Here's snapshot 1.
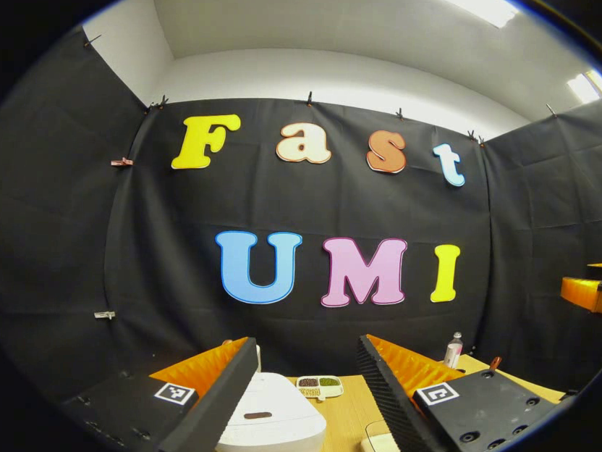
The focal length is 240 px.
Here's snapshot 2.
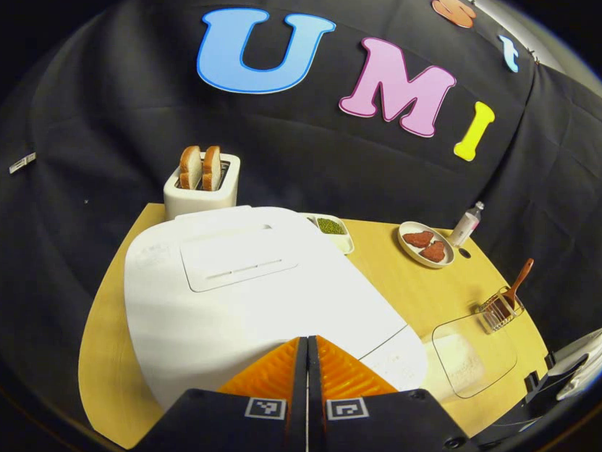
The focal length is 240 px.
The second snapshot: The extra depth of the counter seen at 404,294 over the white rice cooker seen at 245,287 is twenty-eight centimetres.
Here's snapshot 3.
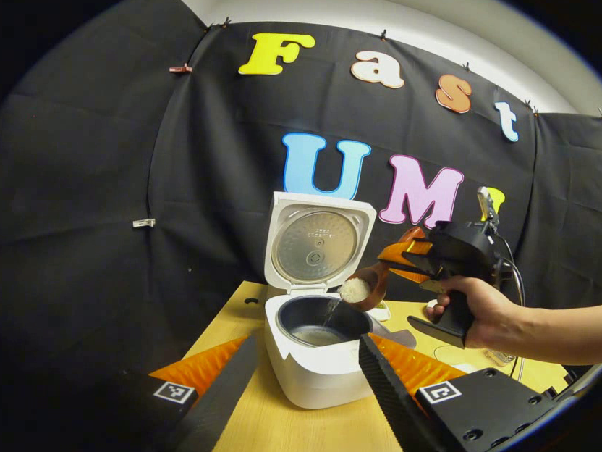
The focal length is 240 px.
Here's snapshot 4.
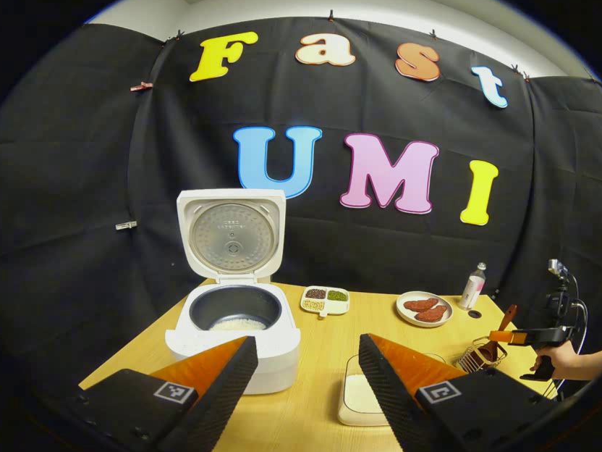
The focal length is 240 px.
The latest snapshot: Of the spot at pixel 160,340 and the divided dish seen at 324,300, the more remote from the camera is the divided dish seen at 324,300.
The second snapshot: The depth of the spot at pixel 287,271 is twenty centimetres.
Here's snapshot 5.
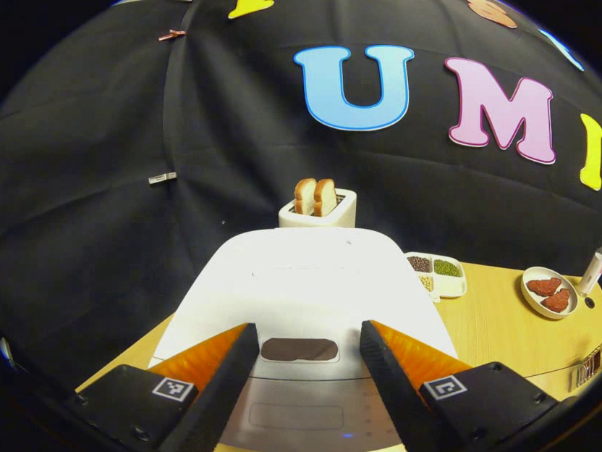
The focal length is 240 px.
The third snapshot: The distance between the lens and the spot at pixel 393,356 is ten centimetres.
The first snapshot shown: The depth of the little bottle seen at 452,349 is sixty-one centimetres.
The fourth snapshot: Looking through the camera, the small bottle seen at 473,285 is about sixty-one centimetres away.
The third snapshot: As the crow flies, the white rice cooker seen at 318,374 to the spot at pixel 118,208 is seventy-nine centimetres.
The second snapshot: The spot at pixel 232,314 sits sixteen centimetres from the camera.
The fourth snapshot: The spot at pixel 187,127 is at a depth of eighty centimetres.
